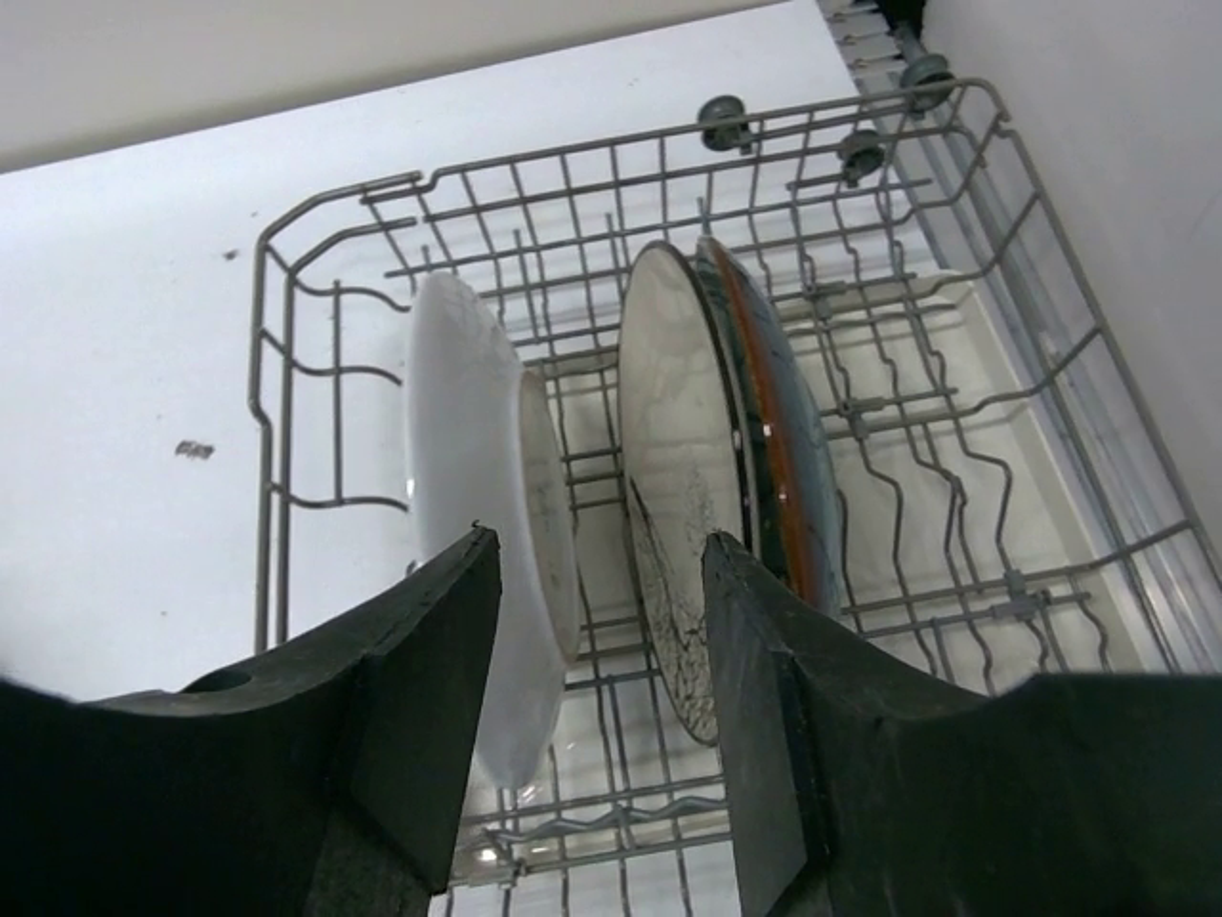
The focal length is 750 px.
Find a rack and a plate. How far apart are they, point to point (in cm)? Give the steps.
Rack: pixel (1024, 535), depth ≈ 41.7 cm
Plate: pixel (482, 434), depth ≈ 25.6 cm
Gap across the image ≈ 27.7 cm
Depth gap = 41.7 - 25.6 = 16.1 cm
Straight-line distance = sqrt(gap across the image^2 + depth gap^2) = sqrt(27.7^2 + 16.1^2) = 32.0 cm
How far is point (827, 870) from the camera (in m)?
0.065
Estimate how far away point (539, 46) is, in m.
0.651
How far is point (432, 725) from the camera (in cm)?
10.1
